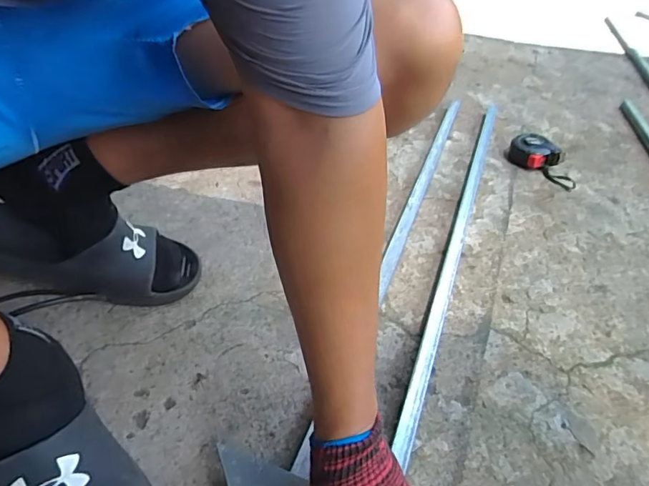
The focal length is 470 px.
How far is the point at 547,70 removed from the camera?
1.267m

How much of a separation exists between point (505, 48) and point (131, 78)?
4.138ft

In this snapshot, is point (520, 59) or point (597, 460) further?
point (520, 59)

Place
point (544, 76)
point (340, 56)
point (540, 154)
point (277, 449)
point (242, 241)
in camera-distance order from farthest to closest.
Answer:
point (544, 76)
point (540, 154)
point (242, 241)
point (277, 449)
point (340, 56)

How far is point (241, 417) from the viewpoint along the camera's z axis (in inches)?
19.68

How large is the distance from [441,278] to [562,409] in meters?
0.213

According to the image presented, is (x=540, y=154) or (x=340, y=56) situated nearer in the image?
(x=340, y=56)

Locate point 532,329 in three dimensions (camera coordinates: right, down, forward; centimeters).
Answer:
(27.5, 11.5, 60.5)

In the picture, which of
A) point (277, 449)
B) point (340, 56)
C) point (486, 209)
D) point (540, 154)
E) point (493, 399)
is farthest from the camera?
point (540, 154)

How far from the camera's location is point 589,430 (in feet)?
1.665

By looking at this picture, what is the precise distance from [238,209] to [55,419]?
1.330 feet

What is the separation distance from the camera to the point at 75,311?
58.6cm

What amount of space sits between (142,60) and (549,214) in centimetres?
67.1

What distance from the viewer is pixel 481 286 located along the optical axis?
25.83 inches

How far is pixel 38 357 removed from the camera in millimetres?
443

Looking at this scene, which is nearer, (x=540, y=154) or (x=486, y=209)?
(x=486, y=209)

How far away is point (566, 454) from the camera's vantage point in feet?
1.601

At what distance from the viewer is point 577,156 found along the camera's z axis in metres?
0.915

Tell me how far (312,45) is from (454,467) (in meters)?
0.425

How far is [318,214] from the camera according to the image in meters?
0.312

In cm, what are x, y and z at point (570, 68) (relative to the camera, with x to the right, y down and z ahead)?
(69.5, -49.3, 128.6)

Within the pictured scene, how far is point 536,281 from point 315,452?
44.8 centimetres

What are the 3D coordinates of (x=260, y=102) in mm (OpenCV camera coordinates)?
(-40, -89, 299)
